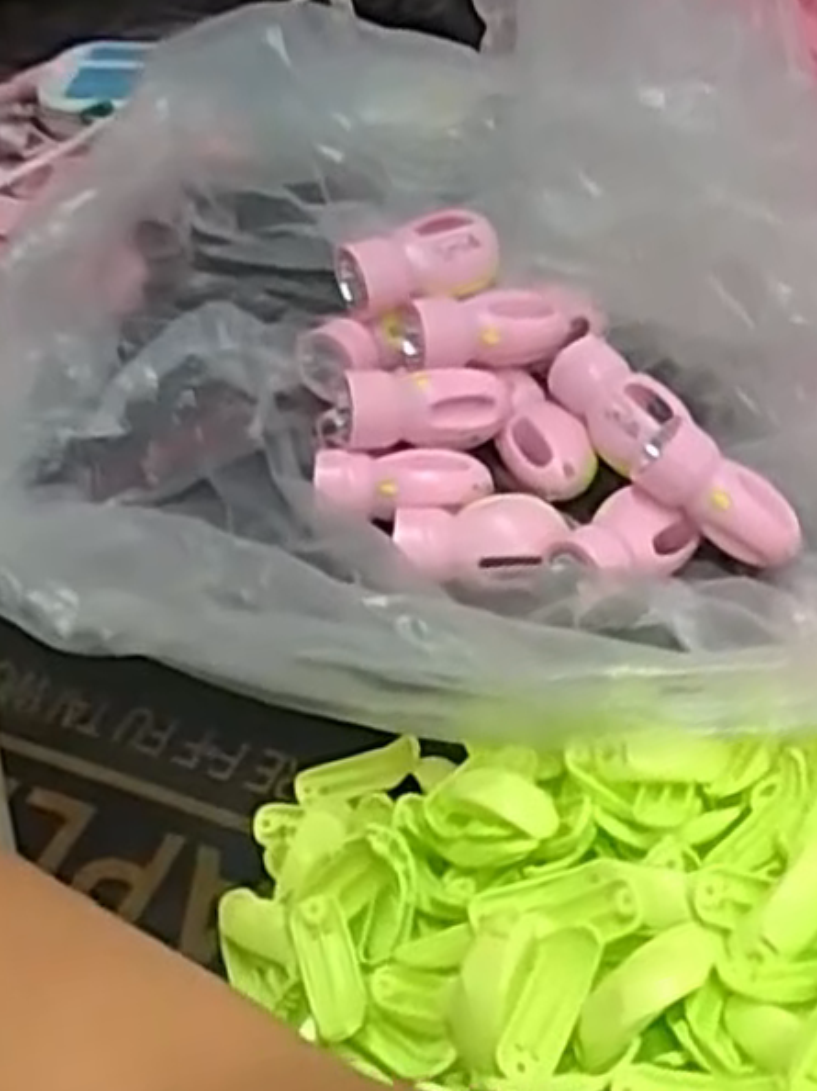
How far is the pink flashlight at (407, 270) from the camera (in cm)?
52.1
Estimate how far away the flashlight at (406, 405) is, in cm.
50.1
